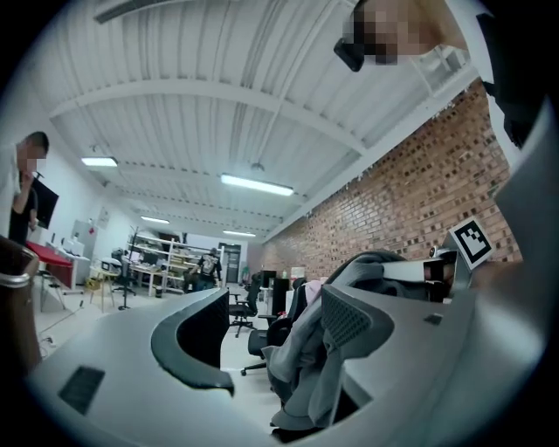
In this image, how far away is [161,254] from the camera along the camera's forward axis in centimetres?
388.9

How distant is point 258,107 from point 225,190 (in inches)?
82.53

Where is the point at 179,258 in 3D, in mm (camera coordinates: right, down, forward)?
(-3515, 1373, 4006)

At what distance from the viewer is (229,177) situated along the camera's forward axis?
1870 millimetres

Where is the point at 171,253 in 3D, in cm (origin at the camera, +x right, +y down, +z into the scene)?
(-378.5, 118.0, 390.8)

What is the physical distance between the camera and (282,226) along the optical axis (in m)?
4.162

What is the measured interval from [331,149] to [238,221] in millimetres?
3802

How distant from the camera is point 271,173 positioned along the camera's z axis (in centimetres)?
241.4

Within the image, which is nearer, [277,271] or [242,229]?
[277,271]

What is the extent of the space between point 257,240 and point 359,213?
14.194 feet

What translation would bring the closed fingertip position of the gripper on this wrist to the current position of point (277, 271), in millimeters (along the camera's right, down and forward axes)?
(-5, 1526, 3784)

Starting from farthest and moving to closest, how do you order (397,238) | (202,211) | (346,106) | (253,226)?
1. (253,226)
2. (202,211)
3. (346,106)
4. (397,238)

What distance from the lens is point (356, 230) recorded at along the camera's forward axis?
1.573m

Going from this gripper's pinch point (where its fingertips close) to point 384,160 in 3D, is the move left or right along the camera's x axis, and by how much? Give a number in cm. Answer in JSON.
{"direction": "right", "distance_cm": 129.7}

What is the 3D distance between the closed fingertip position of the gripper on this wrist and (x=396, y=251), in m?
1.528

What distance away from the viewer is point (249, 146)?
6.038ft

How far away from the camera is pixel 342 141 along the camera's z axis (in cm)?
145.7

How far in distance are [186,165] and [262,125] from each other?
67.52 inches

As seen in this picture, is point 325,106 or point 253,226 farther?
point 253,226

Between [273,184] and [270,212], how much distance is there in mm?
2078

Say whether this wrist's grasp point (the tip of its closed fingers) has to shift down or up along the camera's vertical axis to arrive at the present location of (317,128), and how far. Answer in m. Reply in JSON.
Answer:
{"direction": "up", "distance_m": 1.151}

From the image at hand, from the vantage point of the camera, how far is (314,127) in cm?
132.4

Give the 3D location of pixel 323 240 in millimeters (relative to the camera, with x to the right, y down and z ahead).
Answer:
(803, 342, 2191)

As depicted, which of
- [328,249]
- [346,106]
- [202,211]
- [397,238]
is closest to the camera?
[397,238]

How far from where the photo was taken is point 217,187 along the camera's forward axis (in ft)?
8.760

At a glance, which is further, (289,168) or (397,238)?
(289,168)

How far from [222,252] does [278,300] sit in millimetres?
3088
